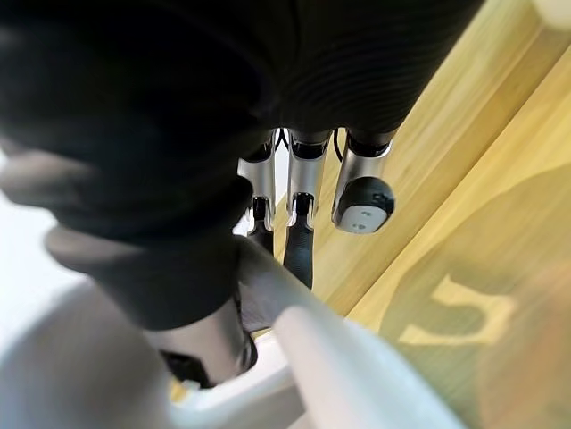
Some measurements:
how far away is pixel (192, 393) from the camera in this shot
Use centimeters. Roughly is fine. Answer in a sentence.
The depth of pixel (192, 393) is 11 centimeters.
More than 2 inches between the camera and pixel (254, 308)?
Yes.
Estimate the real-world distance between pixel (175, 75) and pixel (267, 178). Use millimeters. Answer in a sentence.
In the real scene, pixel (175, 75) and pixel (267, 178) are separated by 88 millimeters, point to point.
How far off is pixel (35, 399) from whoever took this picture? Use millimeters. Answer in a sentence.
In camera coordinates, pixel (35, 399) has a depth of 84 millimeters.
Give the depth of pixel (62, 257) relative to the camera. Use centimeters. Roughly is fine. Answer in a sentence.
Seen from the camera, pixel (62, 257) lies at a depth of 5 centimeters.
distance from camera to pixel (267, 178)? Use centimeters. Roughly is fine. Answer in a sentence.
Seen from the camera, pixel (267, 178) lies at a depth of 13 centimeters.
